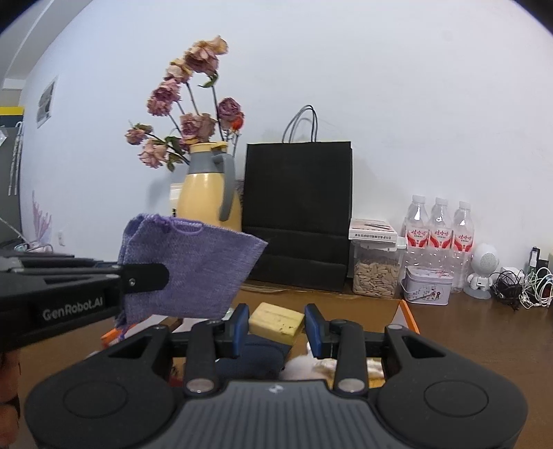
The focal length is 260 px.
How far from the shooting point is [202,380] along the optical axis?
0.058 m

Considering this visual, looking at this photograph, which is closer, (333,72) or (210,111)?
(333,72)

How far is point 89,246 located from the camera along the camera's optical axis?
1048 millimetres

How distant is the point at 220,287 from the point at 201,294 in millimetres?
20

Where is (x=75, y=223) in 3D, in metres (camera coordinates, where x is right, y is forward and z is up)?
(-1.084, 1.065, 0.139)

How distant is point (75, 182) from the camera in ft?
3.286

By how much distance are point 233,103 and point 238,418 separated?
0.567m

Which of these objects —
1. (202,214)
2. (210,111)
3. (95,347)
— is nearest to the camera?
(95,347)

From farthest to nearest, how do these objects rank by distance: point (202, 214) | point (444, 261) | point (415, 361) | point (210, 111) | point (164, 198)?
1. point (164, 198)
2. point (210, 111)
3. point (444, 261)
4. point (202, 214)
5. point (415, 361)

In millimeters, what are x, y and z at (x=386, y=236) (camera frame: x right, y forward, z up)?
(210, 464, 25)

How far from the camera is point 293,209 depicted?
0.564 meters

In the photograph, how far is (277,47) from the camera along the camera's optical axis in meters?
0.578

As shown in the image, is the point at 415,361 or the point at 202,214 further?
the point at 202,214

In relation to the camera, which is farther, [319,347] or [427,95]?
[427,95]

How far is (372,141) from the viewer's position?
569mm

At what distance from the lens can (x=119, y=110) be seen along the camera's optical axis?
814 mm

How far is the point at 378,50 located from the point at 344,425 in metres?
0.770

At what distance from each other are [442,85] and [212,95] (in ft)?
2.185

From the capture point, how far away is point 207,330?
0.297 feet

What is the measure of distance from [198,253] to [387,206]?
1.753 ft

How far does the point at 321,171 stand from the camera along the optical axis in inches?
20.55

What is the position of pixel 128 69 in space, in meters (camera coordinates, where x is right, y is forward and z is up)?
(-0.640, 0.760, 0.774)

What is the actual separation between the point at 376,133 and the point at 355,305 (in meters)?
0.442
